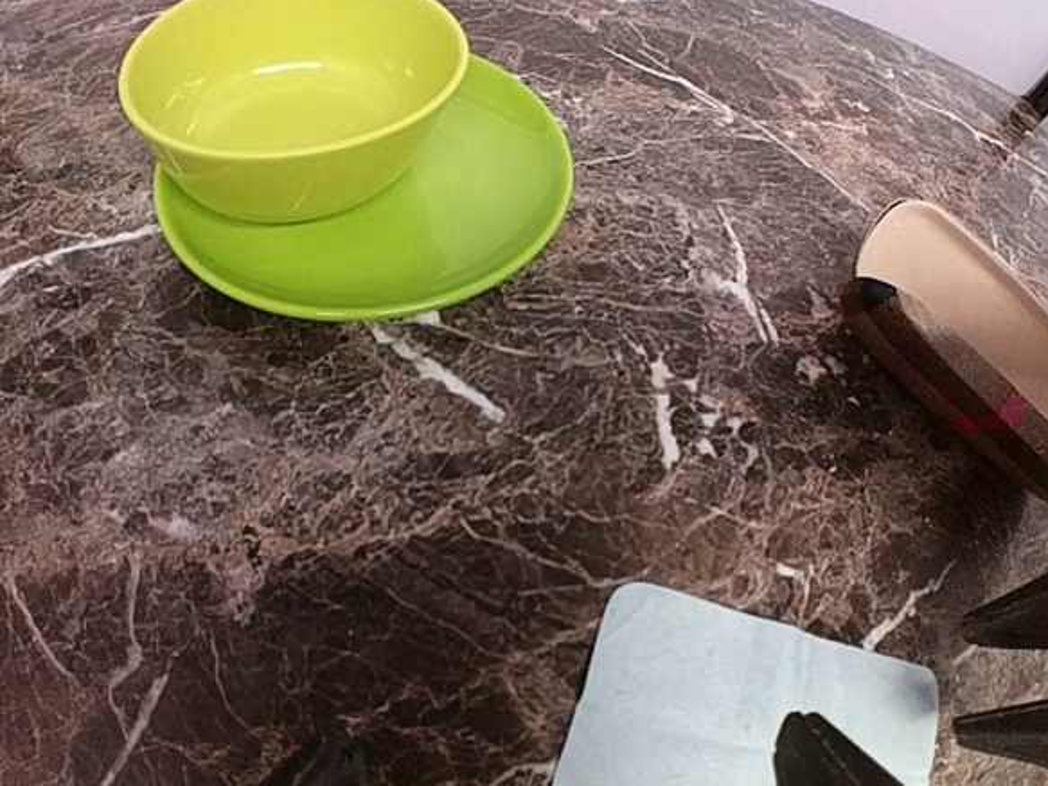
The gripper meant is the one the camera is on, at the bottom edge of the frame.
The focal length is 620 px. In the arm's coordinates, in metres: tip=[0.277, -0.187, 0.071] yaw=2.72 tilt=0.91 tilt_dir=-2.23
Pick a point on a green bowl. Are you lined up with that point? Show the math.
Green bowl: at (284, 107)
Where the gripper would land if it went straight down: (505, 739)
Gap right in the image: about -0.096 m
Gap up in the image: about 0.201 m
Image right, in the arm's axes = (cos(yaw), sin(yaw)) = (cos(2.72), sin(2.72)) = (-0.912, 0.409)
Image up, in the arm's axes = (-sin(yaw), cos(yaw)) = (-0.409, -0.912)
Move = gap right * image right + gap up * image up = -0.096 * (-0.912, 0.409) + 0.201 * (-0.409, -0.912) = (0.005, -0.223) m
Target = tip + move = (0.277, -0.187) + (0.005, -0.223) = (0.282, -0.410) m
Length of the move = sqrt(0.005^2 + (-0.223)^2) = 0.223 m
Lined up (within 0.02 m)? 0.223 >= 0.02, so no
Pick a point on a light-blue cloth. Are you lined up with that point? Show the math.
Light-blue cloth: at (666, 776)
Where the gripper would land if it went straight down: (505, 739)
Gap right in the image: about 0.045 m
Gap up in the image: about -0.012 m
Image right, in the arm's axes = (cos(yaw), sin(yaw)) = (cos(2.72), sin(2.72)) = (-0.912, 0.409)
Image up, in the arm's axes = (-sin(yaw), cos(yaw)) = (-0.409, -0.912)
Move = gap right * image right + gap up * image up = 0.045 * (-0.912, 0.409) + (-0.012) * (-0.409, -0.912) = (-0.036, 0.029) m
Target = tip + move = (0.277, -0.187) + (-0.036, 0.029) = (0.241, -0.158) m
Length of the move = sqrt((-0.036)^2 + 0.029^2) = 0.046 m
Lined up (within 0.02 m)? 0.046 >= 0.02, so no
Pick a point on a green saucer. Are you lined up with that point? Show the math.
Green saucer: at (477, 209)
Where the gripper would land if it went straight down: (505, 739)
Gap right in the image: about -0.017 m
Gap up in the image: about 0.168 m
Image right, in the arm's axes = (cos(yaw), sin(yaw)) = (cos(2.72), sin(2.72)) = (-0.912, 0.409)
Image up, in the arm's axes = (-sin(yaw), cos(yaw)) = (-0.409, -0.912)
Move = gap right * image right + gap up * image up = -0.017 * (-0.912, 0.409) + 0.168 * (-0.409, -0.912) = (-0.053, -0.160) m
Target = tip + move = (0.277, -0.187) + (-0.053, -0.160) = (0.224, -0.347) m
Length of the move = sqrt((-0.053)^2 + (-0.160)^2) = 0.169 m
Lined up (within 0.02 m)? 0.169 >= 0.02, so no
